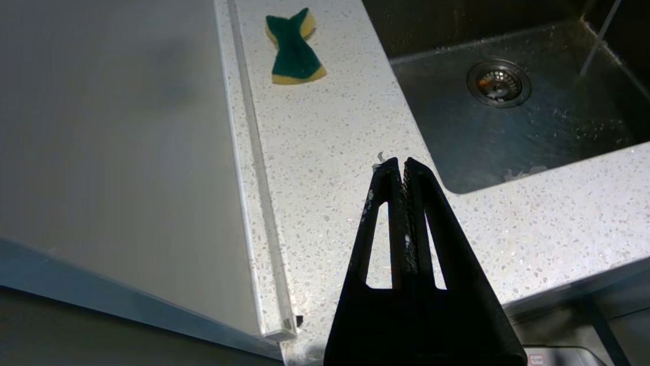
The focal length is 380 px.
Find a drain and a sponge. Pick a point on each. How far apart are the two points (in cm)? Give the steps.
Drain: at (498, 83), depth ≈ 67.4 cm
Sponge: at (298, 67), depth ≈ 37.8 cm
Difference across the image ≈ 30.9 cm
Depth difference = 67.4 - 37.8 = 29.6 cm
Straight-line distance = sqrt(difference across the image^2 + depth difference^2) = sqrt(30.9^2 + 29.6^2) = 42.8 cm
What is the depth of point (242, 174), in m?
0.283
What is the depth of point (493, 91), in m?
0.668
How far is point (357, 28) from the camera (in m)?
0.424
